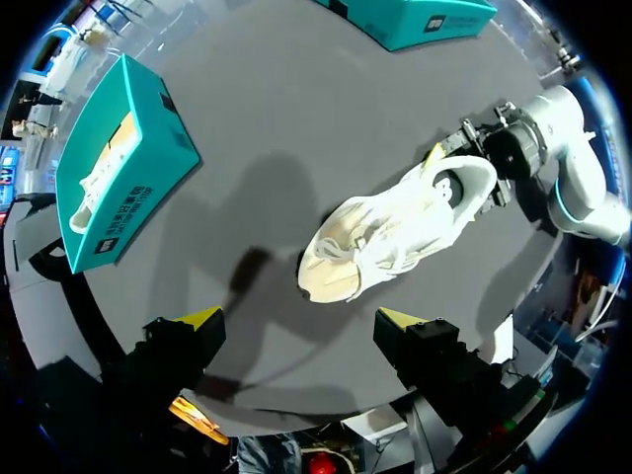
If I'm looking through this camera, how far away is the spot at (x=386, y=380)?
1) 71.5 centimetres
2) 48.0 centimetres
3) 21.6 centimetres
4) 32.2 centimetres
4)
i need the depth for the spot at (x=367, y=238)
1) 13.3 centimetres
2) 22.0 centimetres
2)
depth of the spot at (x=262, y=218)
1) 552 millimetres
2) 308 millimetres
2)
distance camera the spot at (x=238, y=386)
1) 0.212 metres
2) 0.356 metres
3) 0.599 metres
2)
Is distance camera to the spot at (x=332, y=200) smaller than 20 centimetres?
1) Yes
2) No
2)
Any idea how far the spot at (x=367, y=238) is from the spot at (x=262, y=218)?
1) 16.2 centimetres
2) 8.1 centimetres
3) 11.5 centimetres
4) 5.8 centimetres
1)
